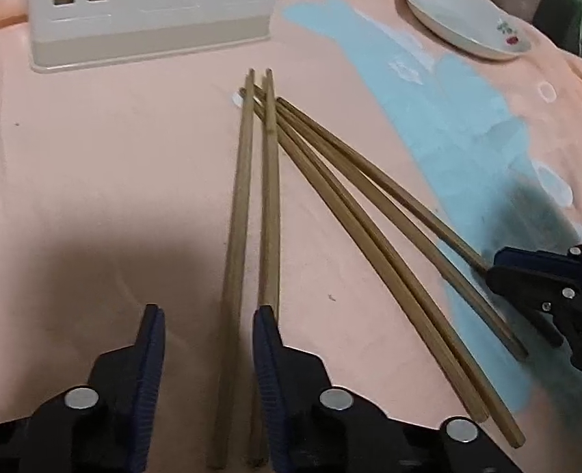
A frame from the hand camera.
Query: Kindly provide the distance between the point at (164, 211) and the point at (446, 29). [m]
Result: Close to 0.39 metres.
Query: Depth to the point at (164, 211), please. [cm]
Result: I'd estimate 19 centimetres.
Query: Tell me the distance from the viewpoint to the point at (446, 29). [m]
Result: 0.41 metres or so.
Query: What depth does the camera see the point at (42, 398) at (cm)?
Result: About 13 centimetres.
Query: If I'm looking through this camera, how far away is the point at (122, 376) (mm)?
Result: Maybe 83 millimetres.
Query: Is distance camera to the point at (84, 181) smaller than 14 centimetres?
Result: no
